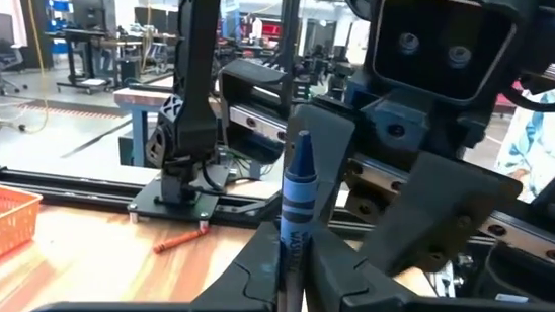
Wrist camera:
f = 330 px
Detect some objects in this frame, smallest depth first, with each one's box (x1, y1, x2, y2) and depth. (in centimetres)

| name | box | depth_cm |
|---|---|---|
| desk | [98, 38, 144, 88] | 500.0 |
| computer monitor | [135, 7, 169, 33] | 504.4 |
| desk | [46, 29, 108, 95] | 507.8 |
| black office chair | [146, 43, 168, 75] | 524.3 |

